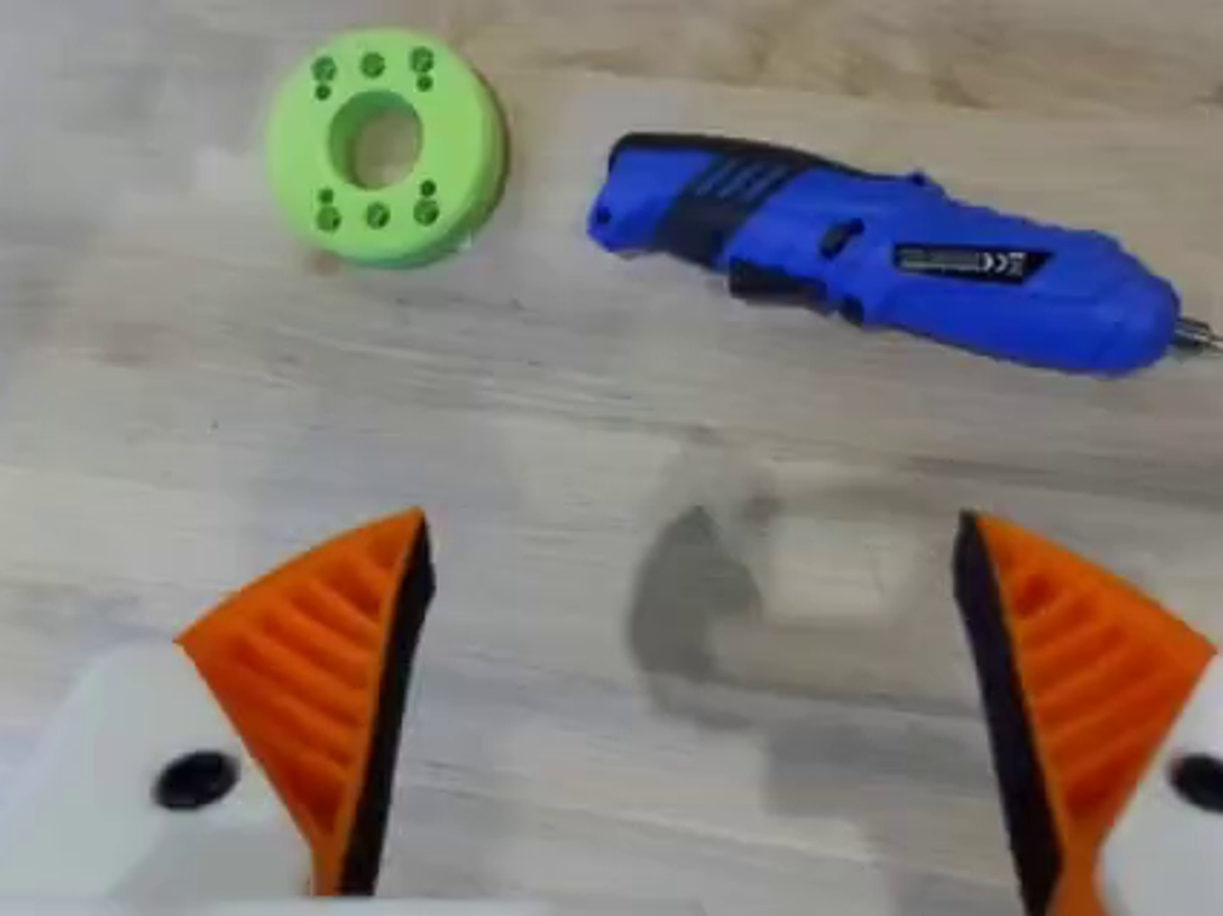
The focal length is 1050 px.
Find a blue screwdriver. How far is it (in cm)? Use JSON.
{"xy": [833, 239], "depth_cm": 35.4}
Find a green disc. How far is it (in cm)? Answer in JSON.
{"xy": [380, 70], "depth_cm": 39.9}
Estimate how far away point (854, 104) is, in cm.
39.3
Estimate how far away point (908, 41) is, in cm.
39.1
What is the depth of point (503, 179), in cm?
40.8
